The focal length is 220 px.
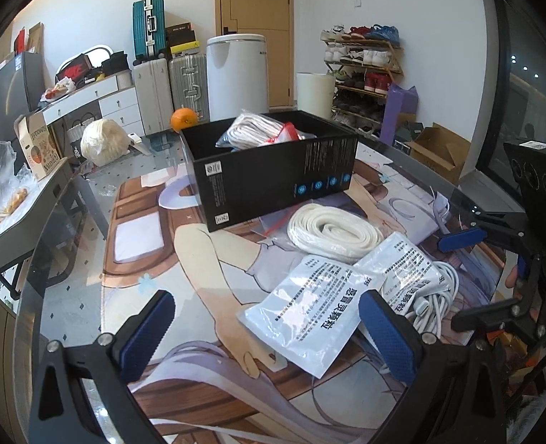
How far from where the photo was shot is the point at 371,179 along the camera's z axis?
0.29 meters

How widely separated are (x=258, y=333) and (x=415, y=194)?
0.909 ft

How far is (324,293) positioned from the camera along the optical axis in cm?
13.9

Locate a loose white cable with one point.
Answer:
[437,300]

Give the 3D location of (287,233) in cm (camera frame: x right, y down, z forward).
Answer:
(1.3, 1.1, 20.4)

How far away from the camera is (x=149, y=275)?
0.538ft

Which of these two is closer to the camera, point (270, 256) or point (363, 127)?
point (270, 256)

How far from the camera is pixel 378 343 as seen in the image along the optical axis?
79 mm

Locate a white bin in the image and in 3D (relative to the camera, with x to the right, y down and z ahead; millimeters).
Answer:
(237, 75), at (-72, -304, 380)

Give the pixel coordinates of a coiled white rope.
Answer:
(333,229)

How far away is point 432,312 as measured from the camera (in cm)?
11.3

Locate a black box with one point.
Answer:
[269,175]

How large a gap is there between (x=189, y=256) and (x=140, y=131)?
77.05 inches

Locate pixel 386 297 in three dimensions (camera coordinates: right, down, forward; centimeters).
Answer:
(7.8, 5.1, 12.9)

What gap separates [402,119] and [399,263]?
1527 millimetres

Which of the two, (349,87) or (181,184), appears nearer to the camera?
(181,184)

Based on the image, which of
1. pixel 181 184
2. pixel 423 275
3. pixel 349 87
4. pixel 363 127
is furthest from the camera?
pixel 363 127

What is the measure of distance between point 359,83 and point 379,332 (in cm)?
184.5

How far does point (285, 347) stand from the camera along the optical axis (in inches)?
4.60

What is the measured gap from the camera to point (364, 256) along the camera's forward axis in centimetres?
15.9

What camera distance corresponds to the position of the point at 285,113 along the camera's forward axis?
28.7 cm

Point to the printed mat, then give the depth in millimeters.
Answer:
(204, 276), 166 millimeters

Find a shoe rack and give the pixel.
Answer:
(362,67)
